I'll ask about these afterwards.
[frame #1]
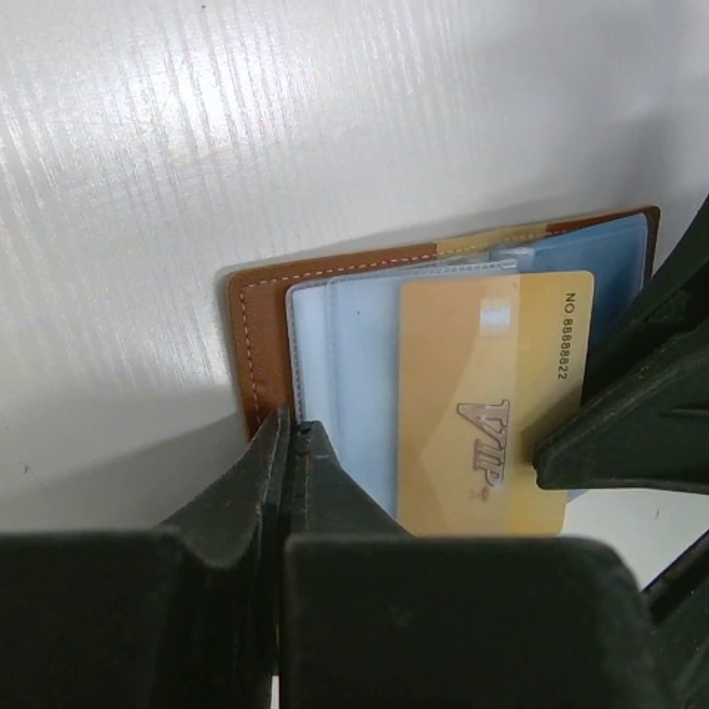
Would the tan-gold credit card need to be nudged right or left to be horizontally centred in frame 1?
left
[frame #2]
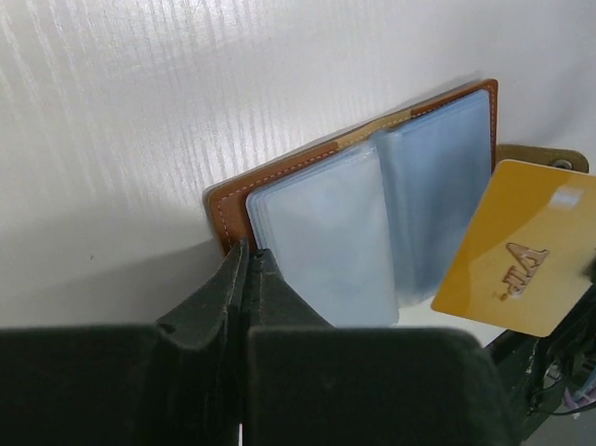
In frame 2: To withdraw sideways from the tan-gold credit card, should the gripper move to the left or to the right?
left
